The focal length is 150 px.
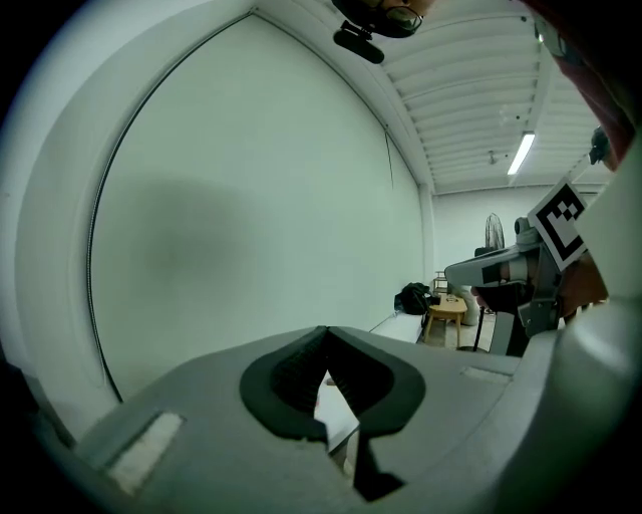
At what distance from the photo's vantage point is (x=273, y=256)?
0.462m

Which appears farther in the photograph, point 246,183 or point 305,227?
point 305,227

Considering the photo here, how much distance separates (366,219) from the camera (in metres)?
0.920

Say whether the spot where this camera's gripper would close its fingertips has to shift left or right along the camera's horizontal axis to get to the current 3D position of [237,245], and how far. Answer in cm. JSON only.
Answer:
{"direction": "left", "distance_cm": 24.4}

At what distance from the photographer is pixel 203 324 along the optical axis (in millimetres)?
304

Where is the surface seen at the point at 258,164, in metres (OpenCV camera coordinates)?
(-0.210, -0.299, 0.419)

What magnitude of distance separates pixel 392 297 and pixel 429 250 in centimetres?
207.1

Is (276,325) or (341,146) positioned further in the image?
(341,146)

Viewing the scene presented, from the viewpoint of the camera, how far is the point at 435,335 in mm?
1652

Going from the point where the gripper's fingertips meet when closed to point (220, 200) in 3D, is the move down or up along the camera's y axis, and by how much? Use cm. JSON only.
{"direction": "up", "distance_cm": 20.5}

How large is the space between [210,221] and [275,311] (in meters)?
0.328

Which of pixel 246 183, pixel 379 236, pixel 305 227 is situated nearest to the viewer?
pixel 246 183

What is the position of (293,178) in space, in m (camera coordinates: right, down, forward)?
(-0.112, -0.294, 0.520)

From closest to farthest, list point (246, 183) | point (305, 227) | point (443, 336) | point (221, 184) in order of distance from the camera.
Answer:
1. point (221, 184)
2. point (246, 183)
3. point (305, 227)
4. point (443, 336)

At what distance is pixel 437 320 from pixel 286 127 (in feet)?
10.430

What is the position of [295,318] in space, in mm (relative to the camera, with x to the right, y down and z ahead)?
(-101, 223, 515)

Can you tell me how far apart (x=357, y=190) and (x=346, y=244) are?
0.366m

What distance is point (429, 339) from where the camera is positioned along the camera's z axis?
1.577 meters

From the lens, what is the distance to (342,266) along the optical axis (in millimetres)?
722

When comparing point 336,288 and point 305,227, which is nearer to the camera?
point 305,227

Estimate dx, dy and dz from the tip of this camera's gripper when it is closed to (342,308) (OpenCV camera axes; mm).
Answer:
(86, 203, 609)

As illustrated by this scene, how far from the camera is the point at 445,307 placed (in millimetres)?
1493

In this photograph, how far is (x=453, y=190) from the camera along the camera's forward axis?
2917mm

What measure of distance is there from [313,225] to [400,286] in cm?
129.9

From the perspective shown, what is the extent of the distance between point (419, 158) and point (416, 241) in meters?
1.380

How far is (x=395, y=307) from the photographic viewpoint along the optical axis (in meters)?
1.485

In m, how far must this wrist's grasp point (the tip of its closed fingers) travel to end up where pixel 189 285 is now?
0.376
